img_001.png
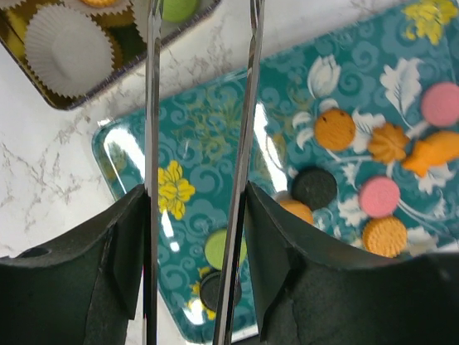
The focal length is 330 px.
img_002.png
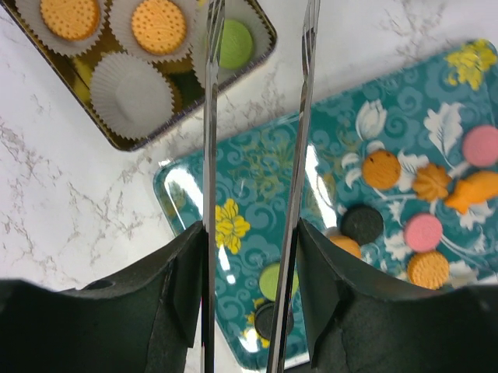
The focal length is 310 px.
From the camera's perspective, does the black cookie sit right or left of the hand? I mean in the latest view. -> right
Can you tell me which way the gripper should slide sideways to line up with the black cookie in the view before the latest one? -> right
